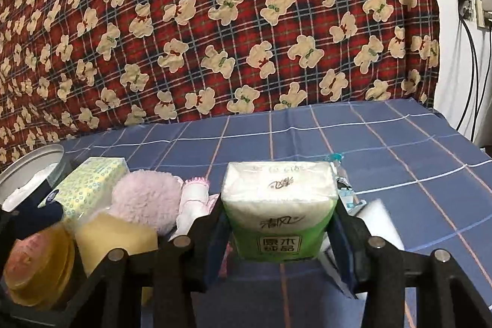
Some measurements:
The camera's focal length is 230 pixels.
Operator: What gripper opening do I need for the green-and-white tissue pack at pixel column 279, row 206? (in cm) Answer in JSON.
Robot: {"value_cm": 4.6}
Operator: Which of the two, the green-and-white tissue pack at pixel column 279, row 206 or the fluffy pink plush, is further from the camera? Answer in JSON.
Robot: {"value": "fluffy pink plush"}
